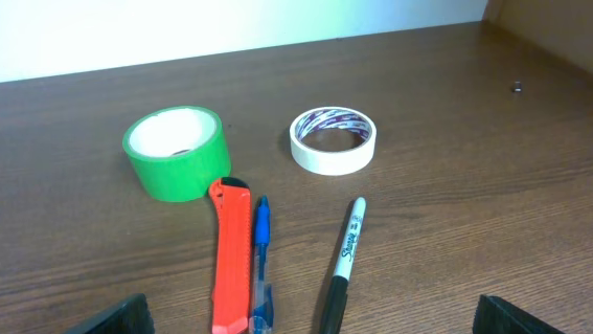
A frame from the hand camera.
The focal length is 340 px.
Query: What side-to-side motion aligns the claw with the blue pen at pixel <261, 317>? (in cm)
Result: left: 3.7
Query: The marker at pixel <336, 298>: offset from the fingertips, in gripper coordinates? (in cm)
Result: right: 1.3 / down: 9.8 / forward: 11.1
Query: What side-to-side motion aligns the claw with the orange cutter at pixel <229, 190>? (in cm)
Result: left: 7.9
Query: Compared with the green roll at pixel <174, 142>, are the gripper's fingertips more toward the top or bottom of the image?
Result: bottom
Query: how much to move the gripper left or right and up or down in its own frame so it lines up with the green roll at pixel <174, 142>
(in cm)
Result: left: 15.5 / down: 3.7
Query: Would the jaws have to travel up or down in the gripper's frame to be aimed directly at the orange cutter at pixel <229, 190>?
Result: down
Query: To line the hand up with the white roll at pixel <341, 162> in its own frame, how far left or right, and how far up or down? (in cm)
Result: right: 2.3 / down: 4.6
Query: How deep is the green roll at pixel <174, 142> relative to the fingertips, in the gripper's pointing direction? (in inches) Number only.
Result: 11.0
